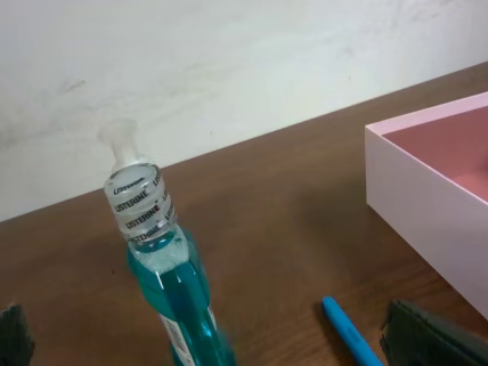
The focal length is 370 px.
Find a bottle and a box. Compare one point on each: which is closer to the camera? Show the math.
Bottle: pixel (162, 257), depth ≈ 19.2 cm
Box: pixel (472, 156), depth ≈ 39.3 cm
Depths: 19.2 < 39.3
Closer: bottle
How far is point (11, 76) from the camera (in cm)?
52.2
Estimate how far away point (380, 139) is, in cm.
34.1
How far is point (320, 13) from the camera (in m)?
0.585
